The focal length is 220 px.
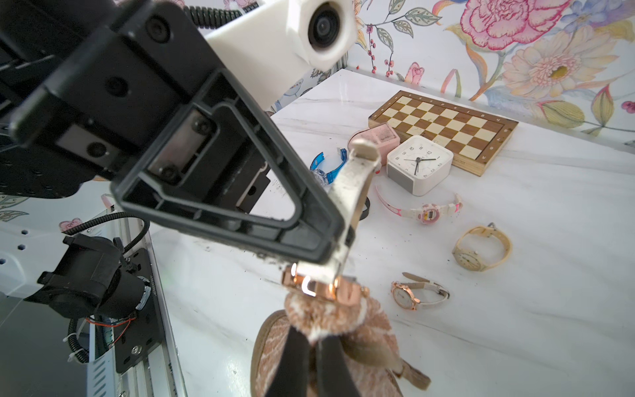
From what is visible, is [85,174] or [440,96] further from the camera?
[440,96]

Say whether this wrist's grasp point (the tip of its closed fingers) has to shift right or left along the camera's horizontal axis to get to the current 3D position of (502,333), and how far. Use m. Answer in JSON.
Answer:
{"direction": "right", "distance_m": 0.221}

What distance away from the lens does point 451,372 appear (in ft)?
0.807

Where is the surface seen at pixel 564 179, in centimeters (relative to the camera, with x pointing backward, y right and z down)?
(-34.4, 39.5, -1.5)

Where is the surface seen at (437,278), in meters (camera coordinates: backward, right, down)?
(-0.305, 0.175, 0.112)

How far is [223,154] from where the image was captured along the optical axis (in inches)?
3.48

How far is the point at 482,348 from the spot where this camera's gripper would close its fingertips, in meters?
0.276

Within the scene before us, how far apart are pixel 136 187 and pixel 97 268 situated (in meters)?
0.342

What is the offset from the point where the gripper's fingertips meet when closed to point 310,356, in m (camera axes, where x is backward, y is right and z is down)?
(0.027, -0.001, -0.003)

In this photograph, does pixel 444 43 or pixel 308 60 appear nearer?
pixel 308 60

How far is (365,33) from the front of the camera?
2.198ft

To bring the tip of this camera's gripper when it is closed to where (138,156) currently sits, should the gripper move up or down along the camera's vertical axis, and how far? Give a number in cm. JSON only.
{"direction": "up", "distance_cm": 6.2}

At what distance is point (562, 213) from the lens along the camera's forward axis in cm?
31.6

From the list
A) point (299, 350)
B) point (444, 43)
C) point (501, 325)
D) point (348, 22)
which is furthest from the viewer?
point (444, 43)

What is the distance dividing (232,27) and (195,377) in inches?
15.26

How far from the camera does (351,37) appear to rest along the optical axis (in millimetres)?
116

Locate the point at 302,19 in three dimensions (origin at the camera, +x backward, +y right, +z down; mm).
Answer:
(-99, -3, -71)

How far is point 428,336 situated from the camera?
26.9 centimetres

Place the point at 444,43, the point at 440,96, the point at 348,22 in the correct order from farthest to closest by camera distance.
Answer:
the point at 440,96, the point at 444,43, the point at 348,22

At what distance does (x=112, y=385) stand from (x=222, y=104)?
0.455m

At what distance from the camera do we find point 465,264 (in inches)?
11.89

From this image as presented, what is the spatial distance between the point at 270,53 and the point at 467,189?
0.396 m

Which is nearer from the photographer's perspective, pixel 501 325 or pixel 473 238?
pixel 501 325

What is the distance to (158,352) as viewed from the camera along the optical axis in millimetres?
335

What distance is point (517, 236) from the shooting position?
1.023ft

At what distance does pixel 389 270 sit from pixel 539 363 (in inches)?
6.58

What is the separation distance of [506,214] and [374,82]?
18.52 inches
